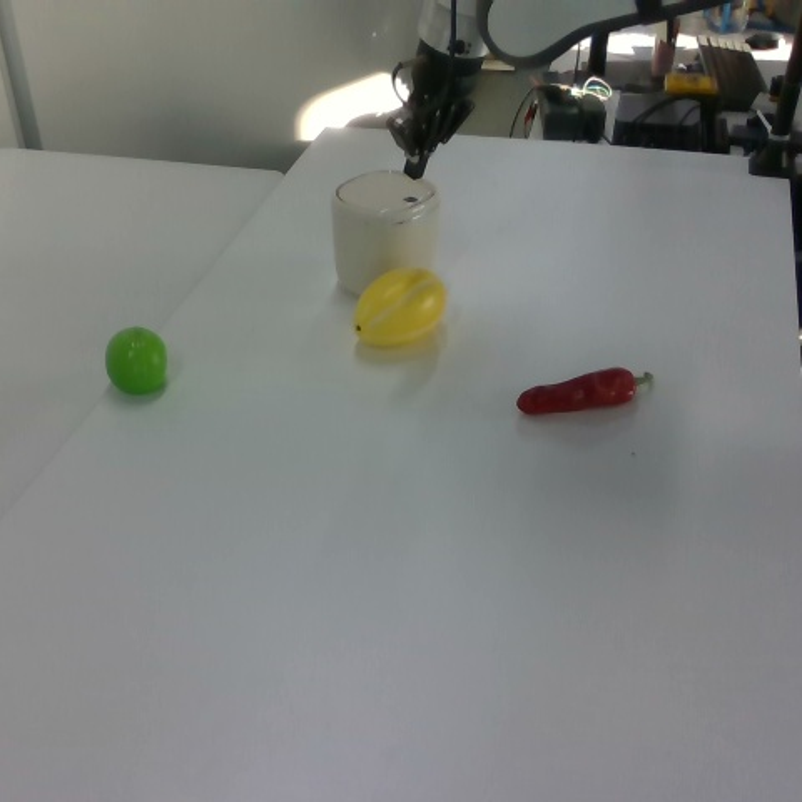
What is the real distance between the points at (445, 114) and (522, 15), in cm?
25.3
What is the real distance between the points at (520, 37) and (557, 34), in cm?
3.3
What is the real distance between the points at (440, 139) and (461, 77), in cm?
11.0
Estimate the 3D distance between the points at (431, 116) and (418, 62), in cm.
6.5
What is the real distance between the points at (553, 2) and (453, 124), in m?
0.300
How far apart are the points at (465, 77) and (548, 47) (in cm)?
17.7
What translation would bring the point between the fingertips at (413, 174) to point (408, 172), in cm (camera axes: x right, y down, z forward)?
-0.8, 0.1, -1.3
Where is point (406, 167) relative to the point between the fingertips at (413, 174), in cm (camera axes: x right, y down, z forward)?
-1.0, -0.5, -1.5
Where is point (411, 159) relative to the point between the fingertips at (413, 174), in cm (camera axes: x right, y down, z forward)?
-0.6, -1.3, -2.6
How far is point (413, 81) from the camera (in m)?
1.150
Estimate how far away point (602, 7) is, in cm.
91.5
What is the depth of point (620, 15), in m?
0.915
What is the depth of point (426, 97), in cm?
114.8
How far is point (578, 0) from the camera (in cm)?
91.9
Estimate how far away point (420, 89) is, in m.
1.144
